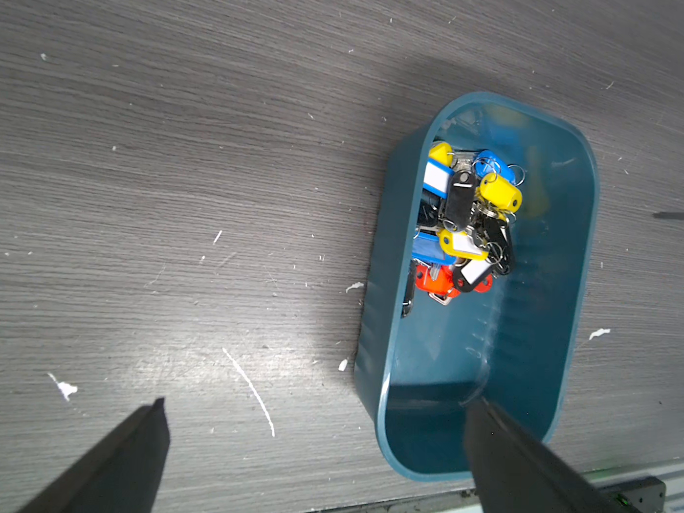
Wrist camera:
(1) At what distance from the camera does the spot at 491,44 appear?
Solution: 29.6 cm.
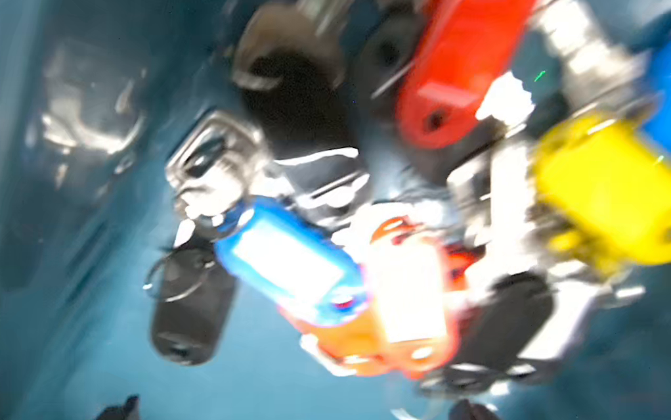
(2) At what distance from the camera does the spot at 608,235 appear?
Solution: 12.0 cm.
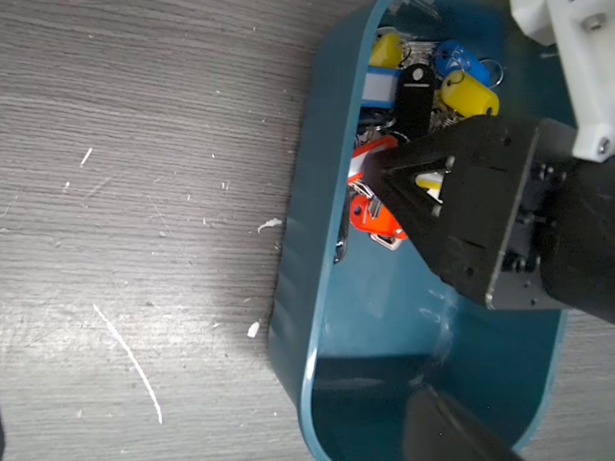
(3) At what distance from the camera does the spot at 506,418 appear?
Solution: 31.2 cm.
